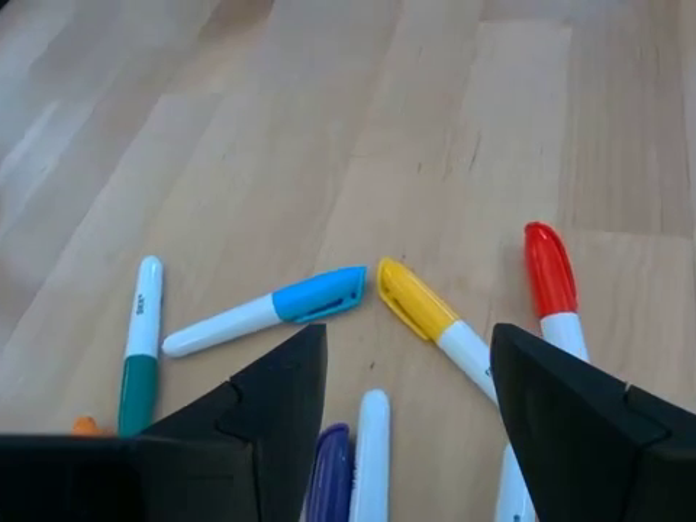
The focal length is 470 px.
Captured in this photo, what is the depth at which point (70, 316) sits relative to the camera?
219mm

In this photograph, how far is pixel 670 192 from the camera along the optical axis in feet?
0.587

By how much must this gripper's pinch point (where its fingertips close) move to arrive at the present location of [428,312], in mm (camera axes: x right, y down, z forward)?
(17, -2, 57)

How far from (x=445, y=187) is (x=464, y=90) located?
0.062 metres

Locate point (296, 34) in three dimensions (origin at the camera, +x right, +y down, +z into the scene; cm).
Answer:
(-3.2, -14.2, 29.4)

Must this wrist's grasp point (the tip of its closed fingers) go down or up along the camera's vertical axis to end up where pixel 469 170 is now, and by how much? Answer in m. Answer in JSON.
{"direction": "up", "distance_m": 0.060}

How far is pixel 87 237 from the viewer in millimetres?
245

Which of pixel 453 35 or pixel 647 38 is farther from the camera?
pixel 453 35

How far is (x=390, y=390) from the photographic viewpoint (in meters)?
0.166

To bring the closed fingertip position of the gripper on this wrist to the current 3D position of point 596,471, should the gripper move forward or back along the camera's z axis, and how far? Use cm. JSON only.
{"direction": "back", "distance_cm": 5.0}

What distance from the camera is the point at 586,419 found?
64mm

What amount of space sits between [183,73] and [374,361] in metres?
0.233

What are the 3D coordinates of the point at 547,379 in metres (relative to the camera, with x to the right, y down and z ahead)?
(0.032, 0.019, 0.075)

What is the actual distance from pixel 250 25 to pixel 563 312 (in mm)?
271

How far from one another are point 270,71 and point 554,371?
25.4cm

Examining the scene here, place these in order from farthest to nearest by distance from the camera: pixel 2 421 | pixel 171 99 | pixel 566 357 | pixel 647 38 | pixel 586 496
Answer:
pixel 171 99 > pixel 647 38 > pixel 2 421 > pixel 566 357 > pixel 586 496

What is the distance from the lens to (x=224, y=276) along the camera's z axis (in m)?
0.210

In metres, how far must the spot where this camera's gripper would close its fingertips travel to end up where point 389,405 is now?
0.058

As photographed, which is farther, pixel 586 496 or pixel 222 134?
pixel 222 134

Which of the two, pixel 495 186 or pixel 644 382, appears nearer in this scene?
pixel 644 382

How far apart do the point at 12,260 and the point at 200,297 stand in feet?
0.404

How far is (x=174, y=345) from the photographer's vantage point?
0.189m

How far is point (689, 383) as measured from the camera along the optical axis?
0.144 meters

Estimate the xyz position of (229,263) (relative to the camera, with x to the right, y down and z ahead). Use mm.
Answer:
(-53, 1, 213)

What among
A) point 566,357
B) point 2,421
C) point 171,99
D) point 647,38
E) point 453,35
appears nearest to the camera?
point 566,357

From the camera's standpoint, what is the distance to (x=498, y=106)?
8.77 inches

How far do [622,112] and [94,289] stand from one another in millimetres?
255
